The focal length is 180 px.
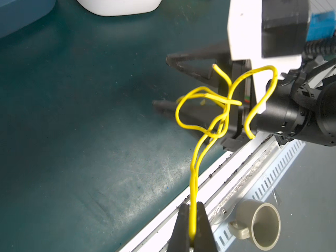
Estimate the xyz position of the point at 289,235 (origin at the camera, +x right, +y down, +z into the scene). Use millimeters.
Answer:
(269, 225, 373)

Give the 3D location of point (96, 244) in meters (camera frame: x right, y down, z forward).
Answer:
(-0.093, 0.147, 0.258)

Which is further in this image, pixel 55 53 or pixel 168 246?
pixel 55 53

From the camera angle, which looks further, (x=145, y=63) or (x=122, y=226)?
(x=145, y=63)

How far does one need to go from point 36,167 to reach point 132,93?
15.2 cm

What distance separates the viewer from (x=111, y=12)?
0.276m

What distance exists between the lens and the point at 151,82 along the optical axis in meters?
0.306

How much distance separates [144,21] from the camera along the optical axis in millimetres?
314

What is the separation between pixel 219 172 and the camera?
333 mm

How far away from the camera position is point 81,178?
259 millimetres

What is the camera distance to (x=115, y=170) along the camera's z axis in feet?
0.899

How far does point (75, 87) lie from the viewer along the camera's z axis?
268mm

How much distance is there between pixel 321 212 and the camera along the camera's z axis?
0.417 metres

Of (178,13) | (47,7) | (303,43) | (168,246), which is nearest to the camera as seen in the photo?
(168,246)

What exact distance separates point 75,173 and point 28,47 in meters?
0.170

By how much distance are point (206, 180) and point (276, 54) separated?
0.259m

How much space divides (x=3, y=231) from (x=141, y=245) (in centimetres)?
16.2

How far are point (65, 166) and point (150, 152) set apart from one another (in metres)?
0.115

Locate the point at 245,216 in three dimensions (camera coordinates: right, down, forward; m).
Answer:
(0.133, 0.144, 0.297)

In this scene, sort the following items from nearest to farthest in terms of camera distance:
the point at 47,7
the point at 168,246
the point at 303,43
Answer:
1. the point at 168,246
2. the point at 303,43
3. the point at 47,7

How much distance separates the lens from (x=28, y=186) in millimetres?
241

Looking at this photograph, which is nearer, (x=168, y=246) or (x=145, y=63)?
(x=168, y=246)

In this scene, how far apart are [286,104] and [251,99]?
44 mm
